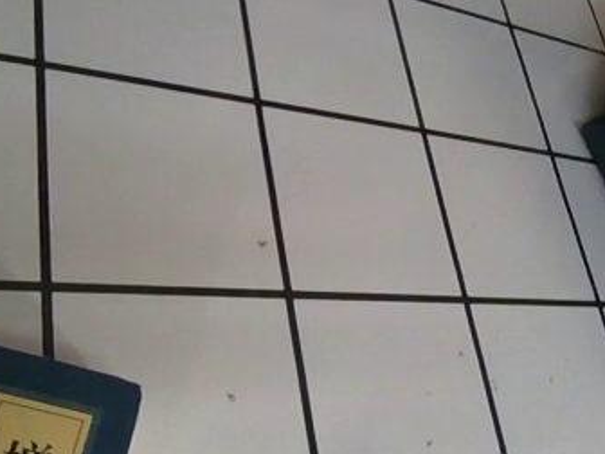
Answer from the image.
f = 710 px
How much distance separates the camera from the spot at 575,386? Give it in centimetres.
Approximately 36.3 centimetres.
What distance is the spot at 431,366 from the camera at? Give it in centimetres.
Depth: 32.5 centimetres.
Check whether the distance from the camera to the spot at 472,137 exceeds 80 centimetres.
No
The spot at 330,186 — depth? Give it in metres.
It's about 0.348 metres away.
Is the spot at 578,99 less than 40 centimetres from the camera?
No
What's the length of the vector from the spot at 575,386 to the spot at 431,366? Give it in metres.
Looks like 0.093 metres.
